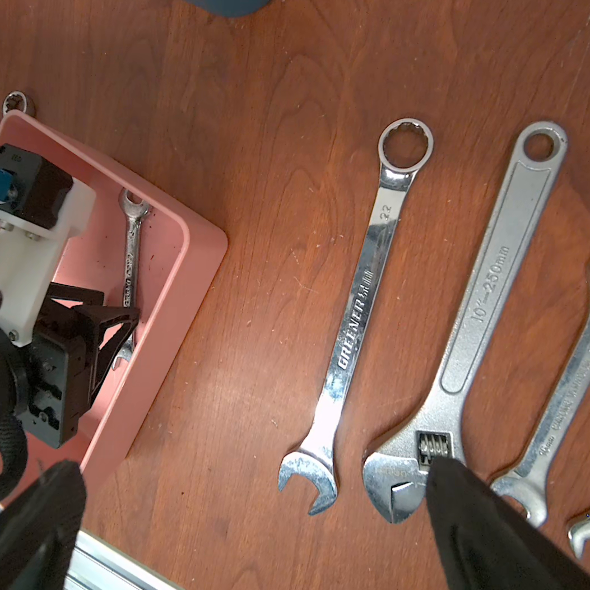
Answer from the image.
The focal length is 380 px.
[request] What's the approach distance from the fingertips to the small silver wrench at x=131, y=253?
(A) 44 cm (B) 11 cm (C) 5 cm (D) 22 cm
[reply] D
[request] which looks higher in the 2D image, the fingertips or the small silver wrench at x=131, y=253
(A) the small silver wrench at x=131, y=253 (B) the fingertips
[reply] A
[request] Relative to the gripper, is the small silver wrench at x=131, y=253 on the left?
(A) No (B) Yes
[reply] B
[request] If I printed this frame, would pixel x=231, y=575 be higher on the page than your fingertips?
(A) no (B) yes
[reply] A
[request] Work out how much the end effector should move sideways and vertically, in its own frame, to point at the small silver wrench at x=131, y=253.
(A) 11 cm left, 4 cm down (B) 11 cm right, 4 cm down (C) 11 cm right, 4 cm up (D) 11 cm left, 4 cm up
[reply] A
